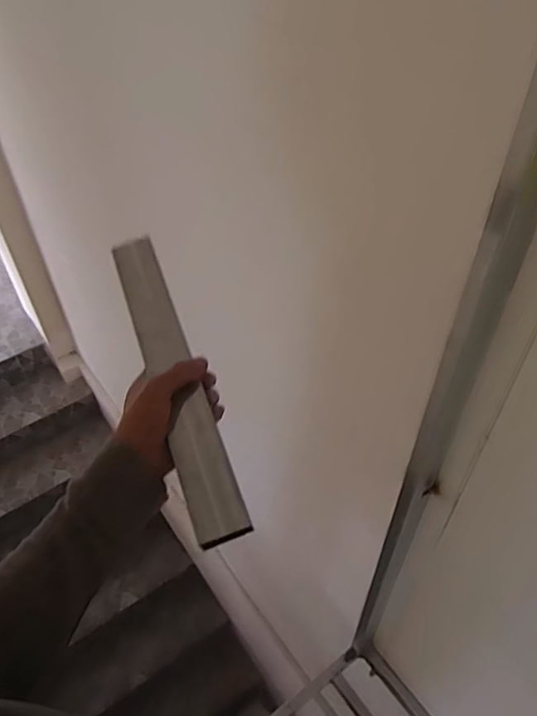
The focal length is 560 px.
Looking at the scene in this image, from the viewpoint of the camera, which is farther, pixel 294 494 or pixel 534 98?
pixel 294 494

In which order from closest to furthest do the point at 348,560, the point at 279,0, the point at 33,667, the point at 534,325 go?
the point at 33,667 → the point at 534,325 → the point at 279,0 → the point at 348,560

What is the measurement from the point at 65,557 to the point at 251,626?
1.966 metres

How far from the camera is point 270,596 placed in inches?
84.27

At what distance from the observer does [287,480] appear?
6.613 ft

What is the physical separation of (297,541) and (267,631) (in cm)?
44.7

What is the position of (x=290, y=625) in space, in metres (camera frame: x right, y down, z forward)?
(0.083, 1.009, 2.101)

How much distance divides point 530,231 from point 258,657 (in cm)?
218.8

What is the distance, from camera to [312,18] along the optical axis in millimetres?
719

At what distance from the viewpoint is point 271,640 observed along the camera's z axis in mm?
2192

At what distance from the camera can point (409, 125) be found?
80.7 cm

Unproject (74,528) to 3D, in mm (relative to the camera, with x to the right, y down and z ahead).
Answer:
(-173, 152, 496)

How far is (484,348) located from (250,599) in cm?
187.6

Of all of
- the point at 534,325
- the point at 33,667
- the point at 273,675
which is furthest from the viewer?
the point at 273,675

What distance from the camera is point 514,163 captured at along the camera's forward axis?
1.519ft

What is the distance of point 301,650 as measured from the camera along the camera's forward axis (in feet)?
6.866

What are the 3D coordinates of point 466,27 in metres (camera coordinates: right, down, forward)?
(0.261, -0.435, 0.734)

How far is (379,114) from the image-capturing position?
2.643 feet

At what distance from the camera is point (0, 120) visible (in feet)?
7.689

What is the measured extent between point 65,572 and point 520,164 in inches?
20.66

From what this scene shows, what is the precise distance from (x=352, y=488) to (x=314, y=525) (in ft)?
0.674

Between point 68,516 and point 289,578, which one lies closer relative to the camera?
point 68,516
